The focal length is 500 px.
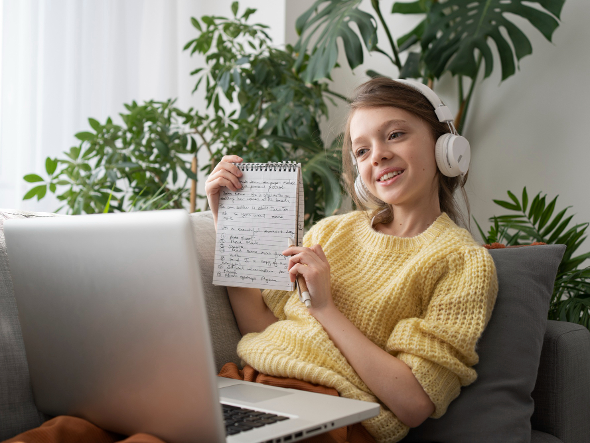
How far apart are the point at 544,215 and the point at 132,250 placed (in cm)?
130

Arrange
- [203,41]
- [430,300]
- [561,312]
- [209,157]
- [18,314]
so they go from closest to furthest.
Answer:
[18,314] → [430,300] → [561,312] → [203,41] → [209,157]

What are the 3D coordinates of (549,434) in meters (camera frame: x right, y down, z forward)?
(0.49, 0.41, 0.96)

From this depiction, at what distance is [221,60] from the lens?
2.95 m

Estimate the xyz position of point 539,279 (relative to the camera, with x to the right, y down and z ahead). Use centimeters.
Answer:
(51, 12, 103)

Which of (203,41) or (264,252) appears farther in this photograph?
(203,41)

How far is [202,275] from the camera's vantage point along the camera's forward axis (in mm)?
1126

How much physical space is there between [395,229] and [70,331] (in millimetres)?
750

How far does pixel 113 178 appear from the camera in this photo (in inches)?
75.0

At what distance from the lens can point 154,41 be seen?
2601 mm

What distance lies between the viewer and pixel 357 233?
3.90 ft

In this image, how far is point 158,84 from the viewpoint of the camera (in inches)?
103

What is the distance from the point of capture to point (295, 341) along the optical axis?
0.98 m

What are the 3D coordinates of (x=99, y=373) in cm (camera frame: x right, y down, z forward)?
(-25, 19, 65)

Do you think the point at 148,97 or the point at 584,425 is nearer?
the point at 584,425

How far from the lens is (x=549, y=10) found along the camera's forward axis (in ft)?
5.81

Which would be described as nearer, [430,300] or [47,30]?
[430,300]

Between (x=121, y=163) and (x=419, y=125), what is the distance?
1.22m

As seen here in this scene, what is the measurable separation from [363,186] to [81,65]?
1.67m

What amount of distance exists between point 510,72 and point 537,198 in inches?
24.4

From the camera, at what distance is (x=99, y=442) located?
691 millimetres

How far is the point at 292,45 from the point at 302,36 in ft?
0.62

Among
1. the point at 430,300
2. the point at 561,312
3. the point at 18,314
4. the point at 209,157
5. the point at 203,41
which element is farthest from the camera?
the point at 209,157
